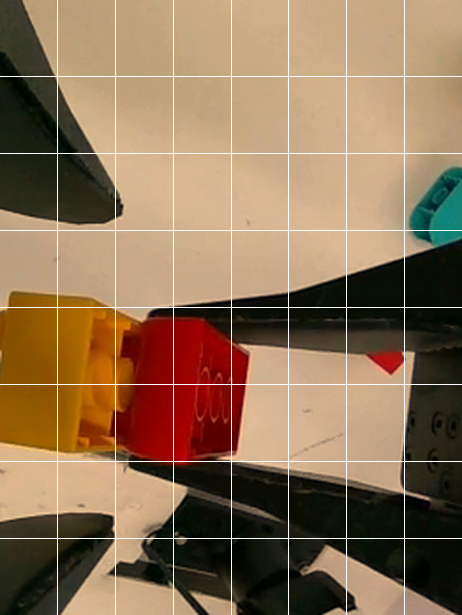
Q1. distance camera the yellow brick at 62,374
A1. Relative to the camera, the yellow brick at 62,374 sits at a depth of 0.135 meters.

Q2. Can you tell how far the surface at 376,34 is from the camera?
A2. From the viewpoint of this photo, the surface at 376,34 is 0.477 meters away.

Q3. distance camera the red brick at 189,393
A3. The z-distance from the camera to the red brick at 189,393 is 0.148 meters.

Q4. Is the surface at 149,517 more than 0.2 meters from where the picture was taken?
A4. Yes

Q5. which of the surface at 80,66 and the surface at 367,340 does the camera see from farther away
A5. Of the two, the surface at 80,66 and the surface at 367,340, the farther is the surface at 80,66.

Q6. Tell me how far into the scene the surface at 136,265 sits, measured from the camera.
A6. Along the camera's viewing axis, the surface at 136,265 is 0.468 meters out.

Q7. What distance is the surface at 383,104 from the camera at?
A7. The surface at 383,104 sits 0.504 meters from the camera.

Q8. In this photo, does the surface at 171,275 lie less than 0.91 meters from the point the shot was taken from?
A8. Yes

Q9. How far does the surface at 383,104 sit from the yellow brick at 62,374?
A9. The segment joining the yellow brick at 62,374 and the surface at 383,104 has a length of 0.423 meters.

